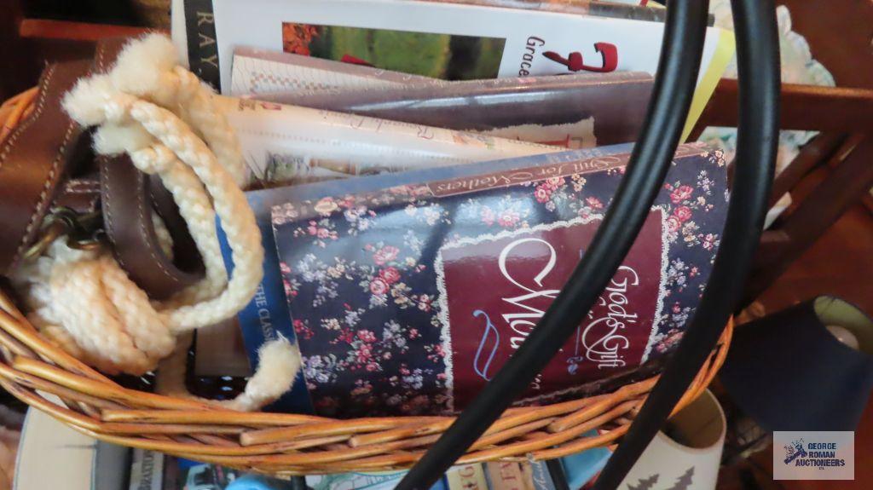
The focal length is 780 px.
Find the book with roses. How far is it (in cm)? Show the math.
Position in the image: (485, 276)
Opposite edges: (290, 311), (719, 234)
Size in the image = sqrt((719 - 290)^2 + (311 - 234)^2) = 436 px
True size ≈ 20.0 cm
Distance = focal length * true size / size in the image = 780 * 20.0 / 436 = 35.8 cm
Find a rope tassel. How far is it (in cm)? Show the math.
Position in the image: (200, 193)
Opposite edges: (153, 34), (166, 389)
Size in the image = sqrt((166 - 153)^2 + (389 - 34)^2) = 355 px
True size ≈ 15.1 cm
Distance = focal length * true size / size in the image = 780 * 15.1 / 355 = 33.2 cm
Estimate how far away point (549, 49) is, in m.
0.43
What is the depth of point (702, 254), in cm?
37.2
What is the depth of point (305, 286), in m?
0.35
